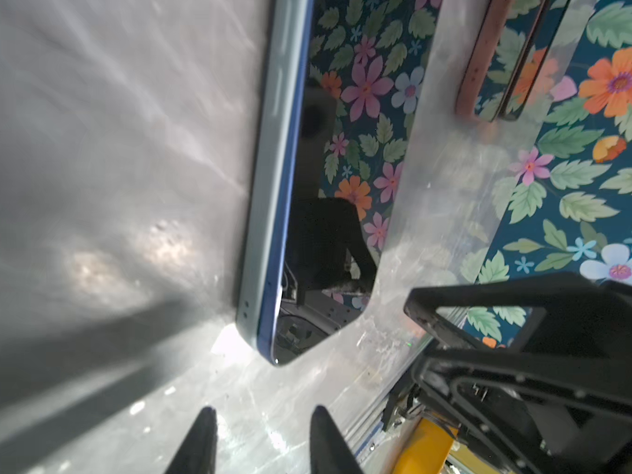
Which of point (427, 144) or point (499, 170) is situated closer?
point (427, 144)

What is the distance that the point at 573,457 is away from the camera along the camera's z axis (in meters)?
0.129

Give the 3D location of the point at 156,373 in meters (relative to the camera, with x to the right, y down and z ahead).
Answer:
(-0.050, 0.040, 0.090)

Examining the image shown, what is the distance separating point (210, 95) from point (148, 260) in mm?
42

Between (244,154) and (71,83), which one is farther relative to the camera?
(244,154)

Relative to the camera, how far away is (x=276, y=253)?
0.096 m

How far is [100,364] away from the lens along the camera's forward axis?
73 millimetres

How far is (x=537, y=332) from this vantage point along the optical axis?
169 millimetres

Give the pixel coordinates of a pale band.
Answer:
(265, 183)

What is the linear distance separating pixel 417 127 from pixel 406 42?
0.079 meters

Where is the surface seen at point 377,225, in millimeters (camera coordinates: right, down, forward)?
(23, -4, 128)

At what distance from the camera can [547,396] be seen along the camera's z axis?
11.7 cm

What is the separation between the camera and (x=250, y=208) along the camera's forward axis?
0.099 meters

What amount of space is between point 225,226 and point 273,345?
0.139ft

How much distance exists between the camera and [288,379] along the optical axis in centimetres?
16.7

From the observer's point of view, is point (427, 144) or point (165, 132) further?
point (427, 144)

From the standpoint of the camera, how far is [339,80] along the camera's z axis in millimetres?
111

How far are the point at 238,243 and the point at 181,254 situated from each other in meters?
0.021
